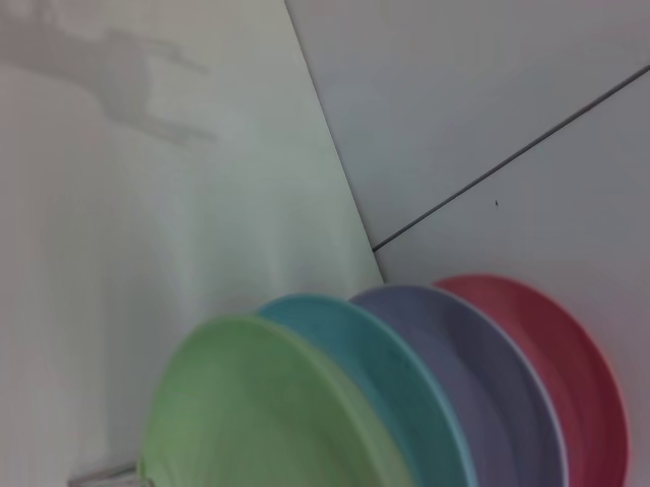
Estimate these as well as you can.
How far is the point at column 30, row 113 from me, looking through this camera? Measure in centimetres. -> About 42.8 centimetres
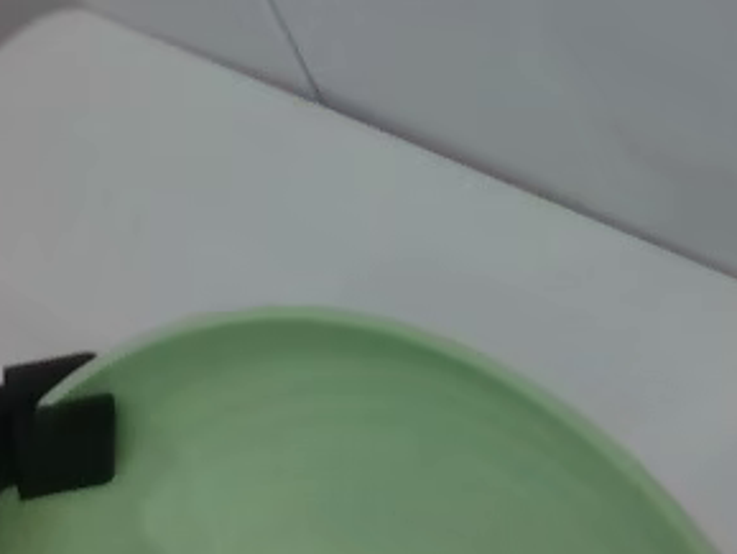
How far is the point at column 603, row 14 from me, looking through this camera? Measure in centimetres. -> About 50.6 centimetres
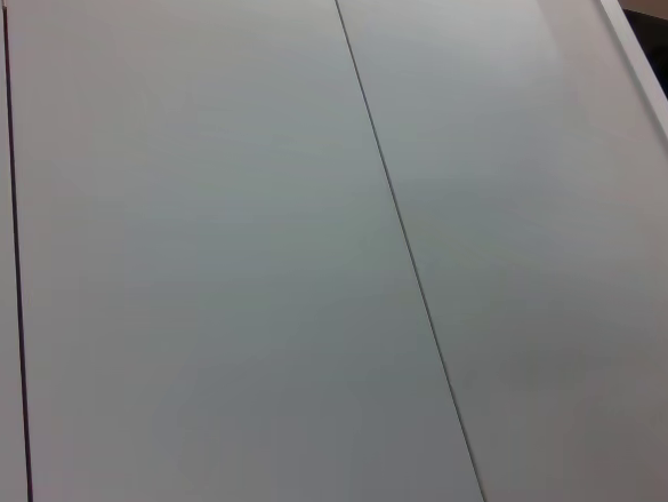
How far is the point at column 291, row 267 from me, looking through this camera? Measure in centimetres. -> About 71.8 centimetres
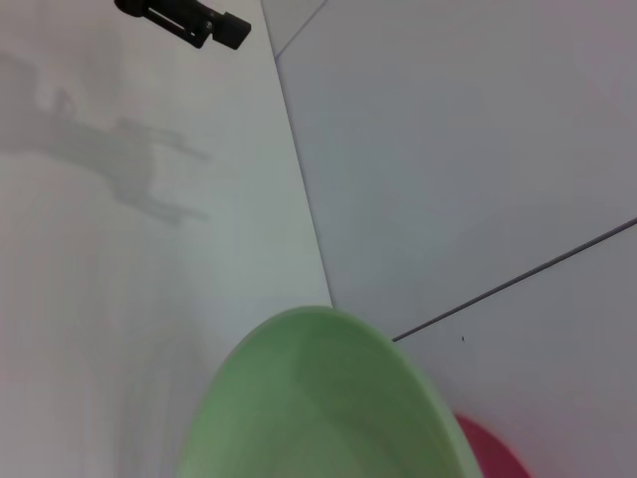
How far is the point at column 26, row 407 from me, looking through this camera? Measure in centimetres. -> About 39.3 centimetres
